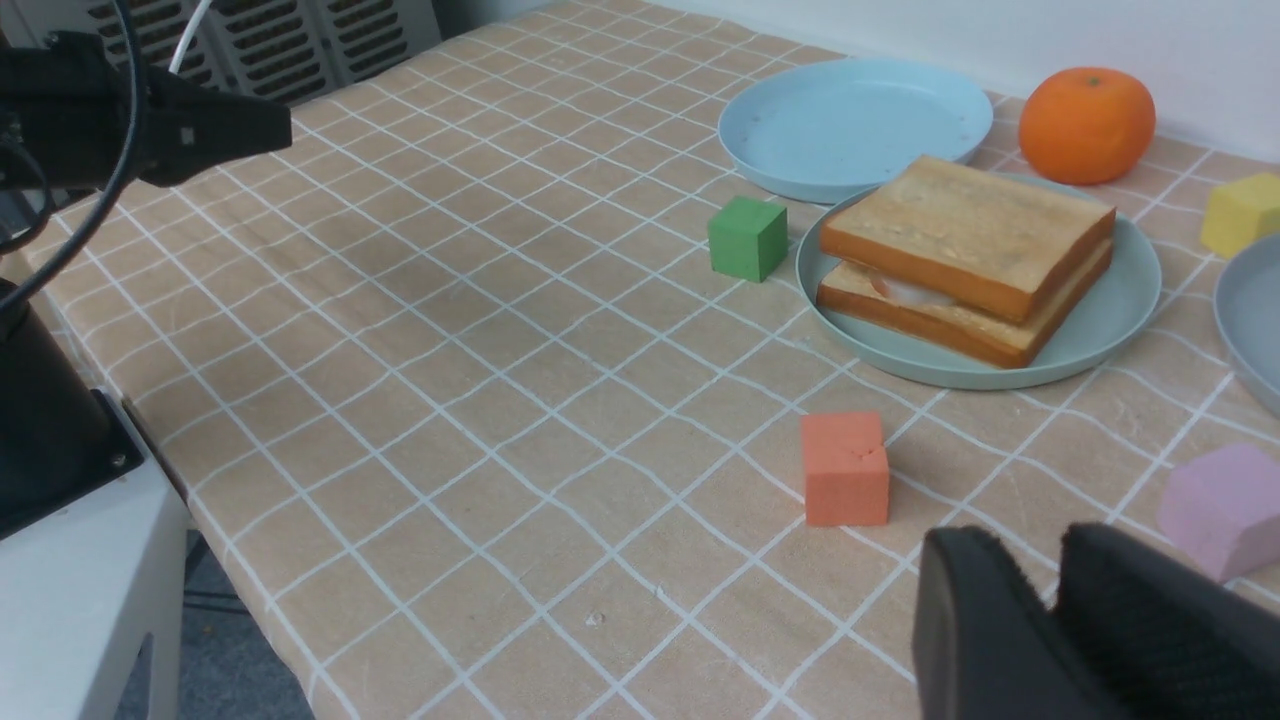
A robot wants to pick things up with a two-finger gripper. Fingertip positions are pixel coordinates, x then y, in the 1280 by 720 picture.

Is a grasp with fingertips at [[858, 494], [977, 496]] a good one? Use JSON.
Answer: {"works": false, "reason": "finger_hits_object"}

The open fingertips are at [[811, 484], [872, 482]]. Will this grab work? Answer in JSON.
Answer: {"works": false, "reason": "too_narrow"}

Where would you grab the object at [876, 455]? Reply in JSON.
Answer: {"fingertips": [[779, 485], [906, 480]]}

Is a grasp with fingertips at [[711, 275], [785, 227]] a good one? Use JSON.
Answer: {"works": true}

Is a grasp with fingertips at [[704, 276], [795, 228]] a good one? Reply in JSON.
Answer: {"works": true}

